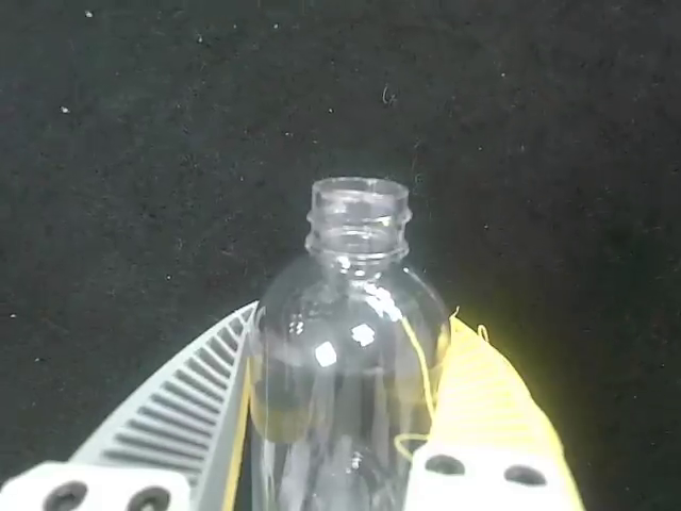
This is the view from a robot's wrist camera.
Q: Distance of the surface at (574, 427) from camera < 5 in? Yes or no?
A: no
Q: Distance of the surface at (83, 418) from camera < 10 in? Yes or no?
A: yes
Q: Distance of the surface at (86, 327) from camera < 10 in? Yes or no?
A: yes
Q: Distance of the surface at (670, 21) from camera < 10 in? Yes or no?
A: yes
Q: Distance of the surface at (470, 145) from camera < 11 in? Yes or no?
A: yes
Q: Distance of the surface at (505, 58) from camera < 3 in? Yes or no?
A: no
